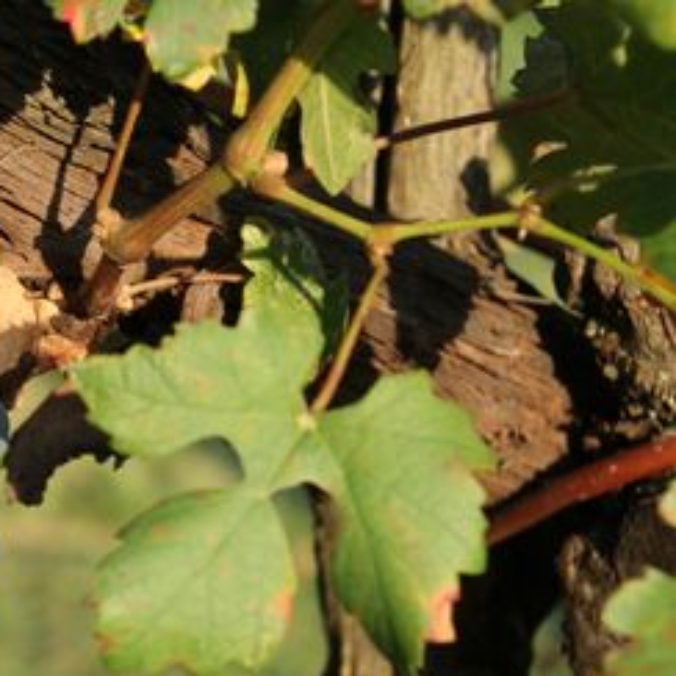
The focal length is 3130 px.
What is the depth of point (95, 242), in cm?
76.0
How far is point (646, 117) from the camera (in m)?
0.710
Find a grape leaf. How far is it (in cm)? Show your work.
Location: (278, 452)
Opposite edges: (178, 331), (411, 674)
Apparent span = sqrt((411 - 178)^2 + (674 - 331)^2) = 415 px
Real span ≈ 9.1 cm
Depth = focal length * real span / apparent span = 3130 * 9.1 / 415 = 68.6 cm
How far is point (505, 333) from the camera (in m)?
0.794
